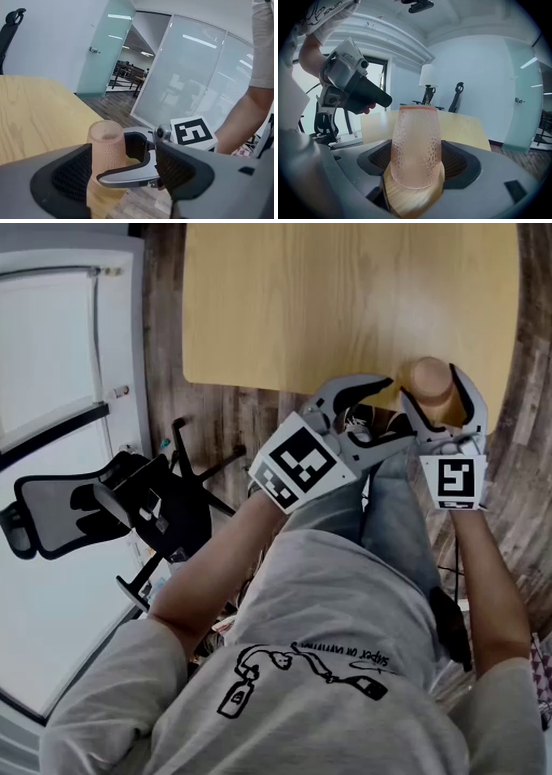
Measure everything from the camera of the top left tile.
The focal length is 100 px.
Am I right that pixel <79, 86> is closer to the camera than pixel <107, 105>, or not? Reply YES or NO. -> YES
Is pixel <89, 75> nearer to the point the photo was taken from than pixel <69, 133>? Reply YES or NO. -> NO
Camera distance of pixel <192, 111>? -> 6.1 feet
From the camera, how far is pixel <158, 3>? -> 5.1 feet
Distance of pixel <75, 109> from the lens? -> 1.1 feet
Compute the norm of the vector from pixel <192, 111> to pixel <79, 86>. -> 7.2 feet
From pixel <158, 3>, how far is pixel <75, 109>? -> 8.9 feet
